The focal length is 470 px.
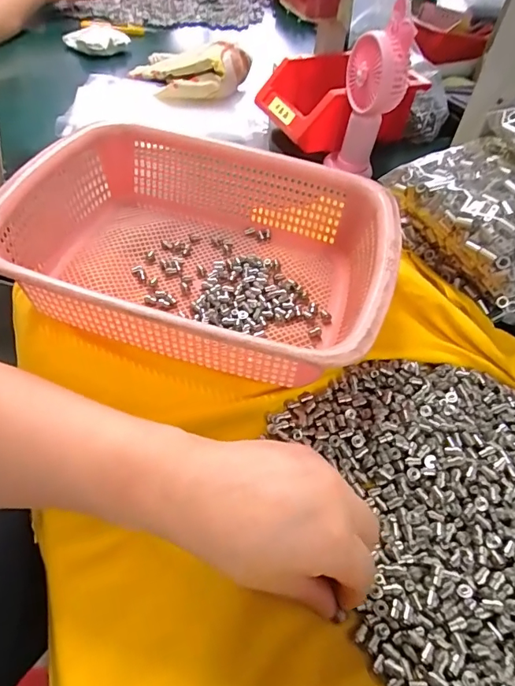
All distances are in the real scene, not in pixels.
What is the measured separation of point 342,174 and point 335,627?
1.116 feet

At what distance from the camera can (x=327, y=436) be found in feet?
1.078

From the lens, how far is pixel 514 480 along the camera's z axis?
30.5cm

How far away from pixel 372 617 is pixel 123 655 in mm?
134

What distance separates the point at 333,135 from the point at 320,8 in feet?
0.525

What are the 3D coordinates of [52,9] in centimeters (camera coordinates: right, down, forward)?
(-39.8, -64.6, 89.4)

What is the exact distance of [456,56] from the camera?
0.790 m

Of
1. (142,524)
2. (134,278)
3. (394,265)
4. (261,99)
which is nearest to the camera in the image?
(142,524)

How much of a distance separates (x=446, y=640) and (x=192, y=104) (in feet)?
2.189

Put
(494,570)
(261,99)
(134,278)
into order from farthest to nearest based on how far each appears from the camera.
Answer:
1. (261,99)
2. (134,278)
3. (494,570)

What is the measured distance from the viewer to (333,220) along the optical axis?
437 millimetres

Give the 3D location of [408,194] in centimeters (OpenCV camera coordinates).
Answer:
(13.5, -13.3, 42.6)

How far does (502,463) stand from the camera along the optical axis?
31.0cm

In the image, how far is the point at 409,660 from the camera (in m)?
0.250

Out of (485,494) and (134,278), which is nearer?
(485,494)

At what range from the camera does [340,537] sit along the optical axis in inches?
8.55

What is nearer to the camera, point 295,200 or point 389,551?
point 389,551

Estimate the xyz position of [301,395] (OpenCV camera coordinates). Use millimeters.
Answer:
(32, 40, 353)

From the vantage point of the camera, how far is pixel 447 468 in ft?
1.019

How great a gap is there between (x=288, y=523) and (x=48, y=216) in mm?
315

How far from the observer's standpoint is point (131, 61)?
0.808 meters

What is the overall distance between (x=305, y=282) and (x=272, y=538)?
0.838 feet

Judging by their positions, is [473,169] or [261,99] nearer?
[473,169]
